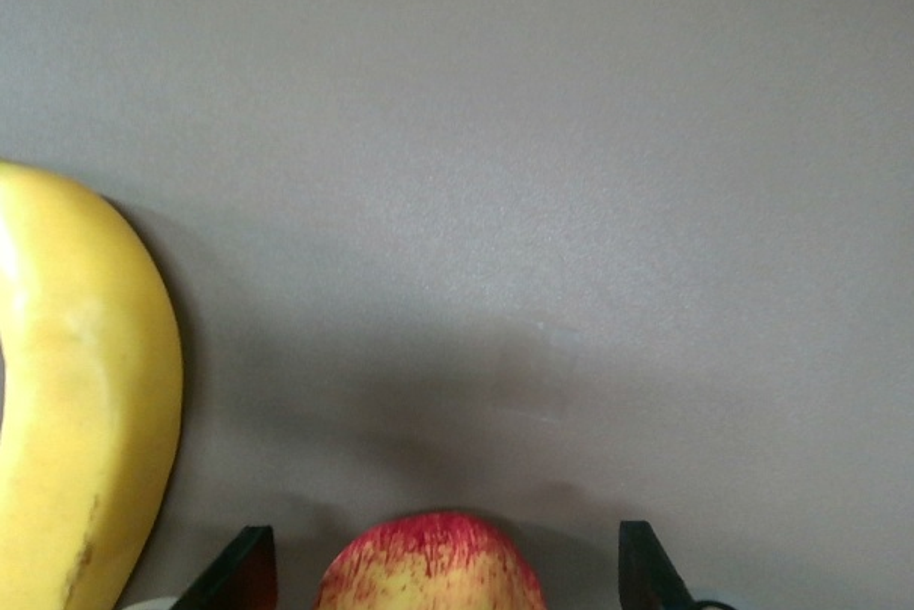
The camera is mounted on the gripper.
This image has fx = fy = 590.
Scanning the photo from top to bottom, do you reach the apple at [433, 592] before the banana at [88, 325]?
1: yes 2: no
2
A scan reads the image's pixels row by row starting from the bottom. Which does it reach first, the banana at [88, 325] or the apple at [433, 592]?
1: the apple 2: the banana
1
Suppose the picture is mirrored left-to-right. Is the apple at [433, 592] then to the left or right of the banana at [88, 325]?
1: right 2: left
2
